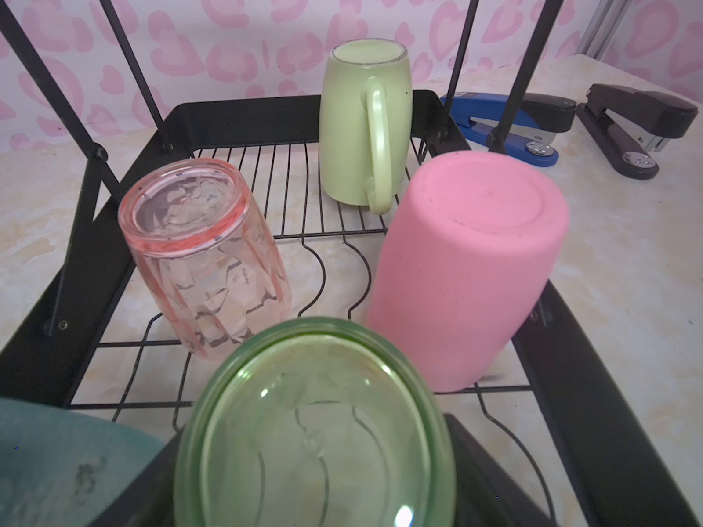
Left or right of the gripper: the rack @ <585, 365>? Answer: right
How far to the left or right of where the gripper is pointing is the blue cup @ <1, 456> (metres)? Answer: left by 0.087
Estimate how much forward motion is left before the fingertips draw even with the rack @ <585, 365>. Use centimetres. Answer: 4.0
